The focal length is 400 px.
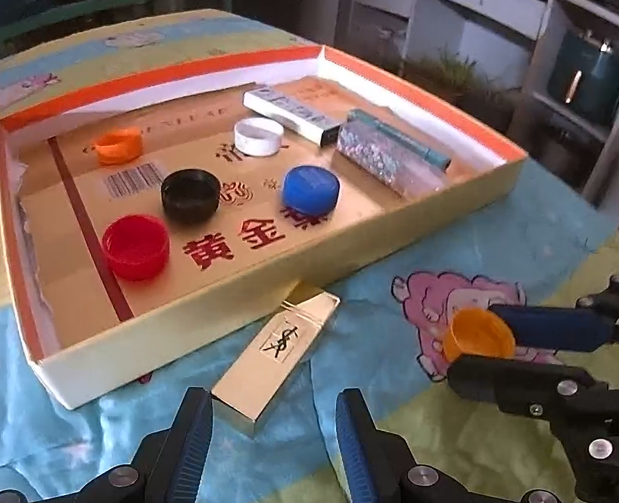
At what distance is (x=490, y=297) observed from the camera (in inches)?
7.32

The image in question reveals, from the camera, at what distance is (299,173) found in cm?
21.4

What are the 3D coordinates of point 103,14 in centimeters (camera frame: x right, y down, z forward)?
(-100.6, -125.1, 161.2)

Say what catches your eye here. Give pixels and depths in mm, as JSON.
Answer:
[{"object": "small orange cap", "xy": [117, 146], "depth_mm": 213}, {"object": "white cap", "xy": [259, 136], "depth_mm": 252}, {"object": "blue cap", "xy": [312, 188], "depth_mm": 208}, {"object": "gold box", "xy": [278, 356], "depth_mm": 133}, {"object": "white carton", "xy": [291, 107], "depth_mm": 274}, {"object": "glittery case", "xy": [376, 156], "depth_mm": 241}]

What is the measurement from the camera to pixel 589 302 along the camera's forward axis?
13.9 cm

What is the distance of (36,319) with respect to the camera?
127mm

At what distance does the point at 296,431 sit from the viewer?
0.130 metres

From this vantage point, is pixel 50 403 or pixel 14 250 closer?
pixel 50 403

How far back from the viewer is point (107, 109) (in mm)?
271

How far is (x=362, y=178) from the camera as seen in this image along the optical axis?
0.246 meters

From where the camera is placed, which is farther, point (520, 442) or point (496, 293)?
point (496, 293)

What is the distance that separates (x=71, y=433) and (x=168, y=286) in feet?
0.244

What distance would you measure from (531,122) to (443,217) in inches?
51.05

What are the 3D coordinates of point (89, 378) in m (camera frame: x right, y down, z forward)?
(-0.072, 0.041, 0.114)

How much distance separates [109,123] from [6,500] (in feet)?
0.911

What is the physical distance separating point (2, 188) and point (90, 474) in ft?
0.489

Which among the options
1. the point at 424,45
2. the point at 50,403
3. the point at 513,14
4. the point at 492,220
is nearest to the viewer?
the point at 50,403

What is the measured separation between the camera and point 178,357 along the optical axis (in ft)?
0.459
